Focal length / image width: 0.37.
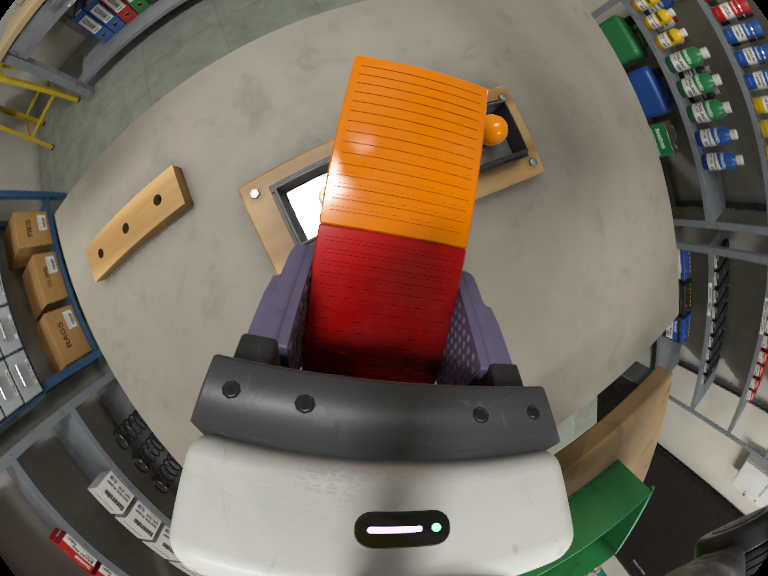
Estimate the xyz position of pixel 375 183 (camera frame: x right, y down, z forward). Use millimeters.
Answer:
(-3, -39, 101)

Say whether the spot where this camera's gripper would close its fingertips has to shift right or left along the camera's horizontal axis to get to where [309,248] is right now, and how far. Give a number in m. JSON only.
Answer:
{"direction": "left", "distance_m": 0.028}

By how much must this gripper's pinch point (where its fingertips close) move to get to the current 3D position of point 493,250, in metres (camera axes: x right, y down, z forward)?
(0.113, -0.039, 0.137)

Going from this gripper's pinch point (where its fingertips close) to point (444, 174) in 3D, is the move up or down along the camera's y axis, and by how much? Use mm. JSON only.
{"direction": "up", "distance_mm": 45}

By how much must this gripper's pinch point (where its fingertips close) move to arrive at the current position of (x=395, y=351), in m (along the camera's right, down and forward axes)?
(0.007, 0.025, -0.017)

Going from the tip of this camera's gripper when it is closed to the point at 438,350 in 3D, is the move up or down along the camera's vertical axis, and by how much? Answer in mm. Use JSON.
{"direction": "down", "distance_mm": 26}

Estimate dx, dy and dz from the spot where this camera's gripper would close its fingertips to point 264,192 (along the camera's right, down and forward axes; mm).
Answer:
(-100, -82, 85)

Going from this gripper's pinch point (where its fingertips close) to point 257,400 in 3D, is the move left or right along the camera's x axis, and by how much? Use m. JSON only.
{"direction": "left", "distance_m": 0.026}

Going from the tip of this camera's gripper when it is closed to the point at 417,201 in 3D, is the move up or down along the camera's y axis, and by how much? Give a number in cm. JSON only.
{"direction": "up", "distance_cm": 3.4}

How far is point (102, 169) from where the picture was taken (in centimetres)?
19.8

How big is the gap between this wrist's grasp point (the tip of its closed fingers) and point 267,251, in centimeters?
14.0

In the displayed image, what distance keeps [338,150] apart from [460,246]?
0.060 metres

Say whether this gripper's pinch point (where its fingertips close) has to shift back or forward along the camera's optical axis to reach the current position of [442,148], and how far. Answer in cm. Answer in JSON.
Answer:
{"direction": "back", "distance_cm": 3.1}

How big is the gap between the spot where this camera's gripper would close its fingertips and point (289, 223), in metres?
0.105

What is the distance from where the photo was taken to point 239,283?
0.248m

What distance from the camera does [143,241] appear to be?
220 millimetres

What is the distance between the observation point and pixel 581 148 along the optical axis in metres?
0.257

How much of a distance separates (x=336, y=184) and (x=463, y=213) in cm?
5.0

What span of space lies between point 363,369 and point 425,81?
0.405 ft

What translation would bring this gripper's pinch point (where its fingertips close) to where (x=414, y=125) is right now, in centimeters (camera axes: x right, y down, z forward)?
(1.4, -6.4, -3.4)
